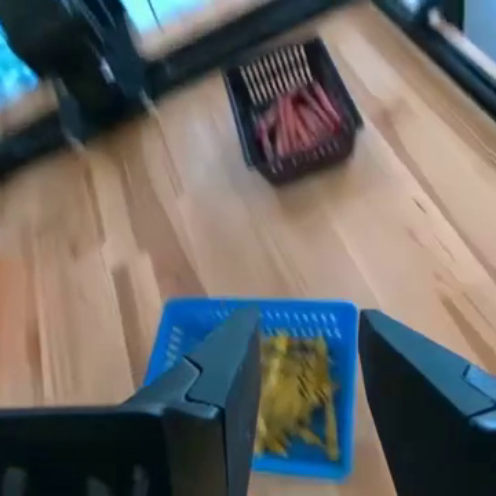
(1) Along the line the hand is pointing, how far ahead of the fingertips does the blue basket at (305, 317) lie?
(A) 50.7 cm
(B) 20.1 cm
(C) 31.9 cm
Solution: B
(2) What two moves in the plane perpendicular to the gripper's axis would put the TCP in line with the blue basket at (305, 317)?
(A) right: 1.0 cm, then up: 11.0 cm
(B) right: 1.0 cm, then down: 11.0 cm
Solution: B
